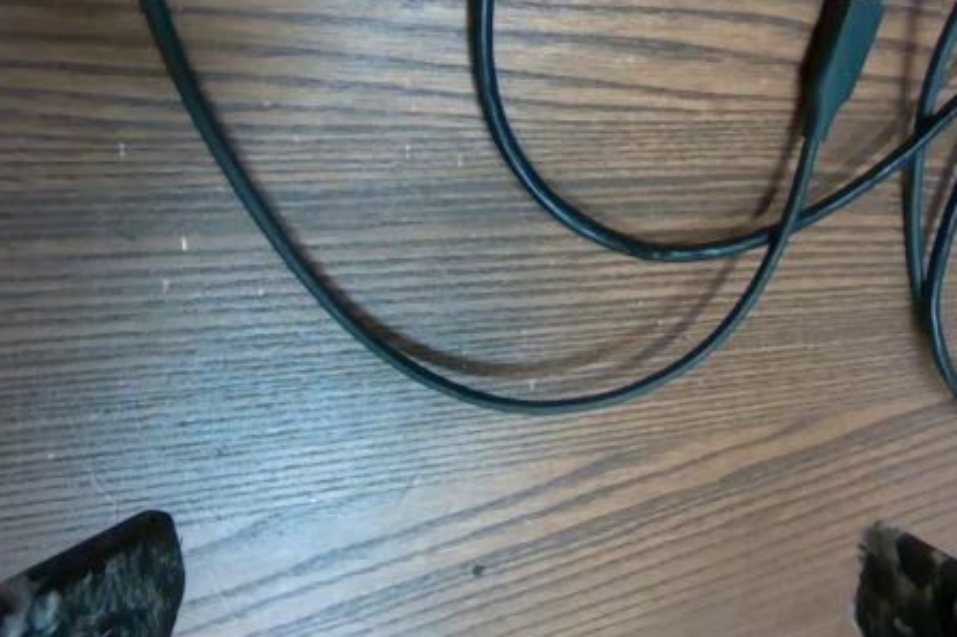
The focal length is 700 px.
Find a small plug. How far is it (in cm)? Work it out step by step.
Position in the image: (854, 5)
Opposite edges: (816, 31), (869, 50)
Apparent span = √((869 − 816)² + (50 − 31)²) = 56 px
True span ≈ 1.5 cm
Distance from the camera = focal length × true span ÷ apparent span = 700 × 1.5 ÷ 56 = 18.8 cm
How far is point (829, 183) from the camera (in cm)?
20.7
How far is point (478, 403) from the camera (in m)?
0.193
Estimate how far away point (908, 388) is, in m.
0.261
